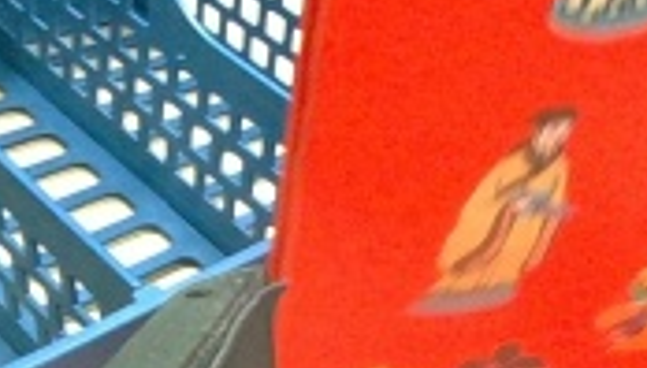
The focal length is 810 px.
Quick one: depth of the spot at 574,332? Measure in mm. No need to be exact. Leave out the unit.
144
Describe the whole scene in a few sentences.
A bright red, book-like object decorated with small painted figures fills the right side of the view, including a bearded figure in a yellow-orange robe. To the left is a blue plastic basket with rows of holes in its sides and base. A dark grey-green piece, which may be part of the gripper, is at the bottom.
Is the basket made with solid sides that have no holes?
No, its sides are covered in holes.
What depth does the camera see the red cover at 630,157 at? Measure in mm. No need to be exact. Leave out the unit.
108
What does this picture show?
It shows a red, book-like object with illustrated figures on it, next to a blue plastic basket full of holes.
the depth at the spot at 422,161? Measure in mm. No need to be exact. Leave out the unit.
101
